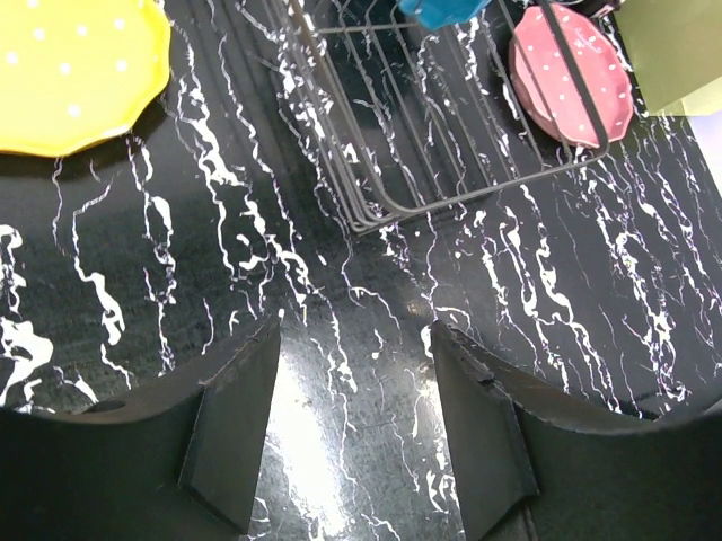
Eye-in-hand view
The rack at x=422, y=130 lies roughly 36.0cm from the fingertips.
